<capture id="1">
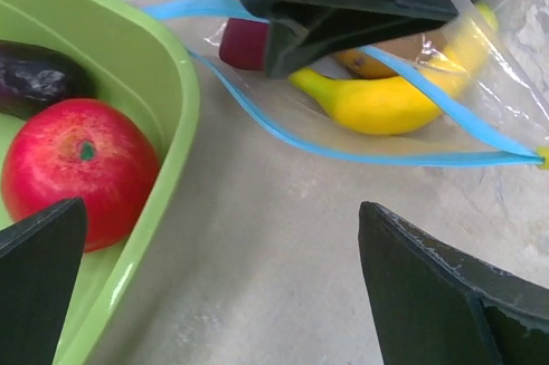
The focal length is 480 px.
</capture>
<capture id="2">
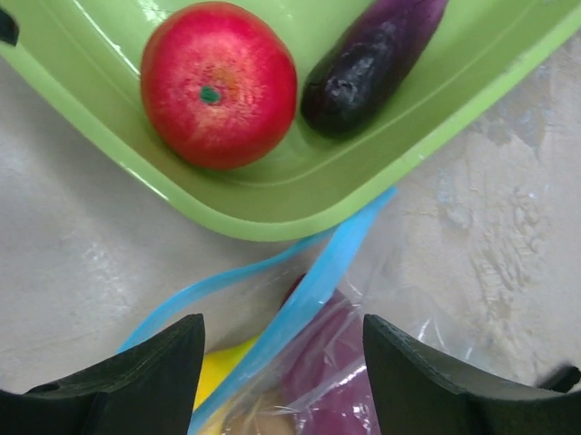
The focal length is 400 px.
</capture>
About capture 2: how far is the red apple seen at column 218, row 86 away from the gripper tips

9.8 centimetres

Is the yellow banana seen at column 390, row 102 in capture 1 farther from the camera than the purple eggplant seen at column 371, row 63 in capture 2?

Yes

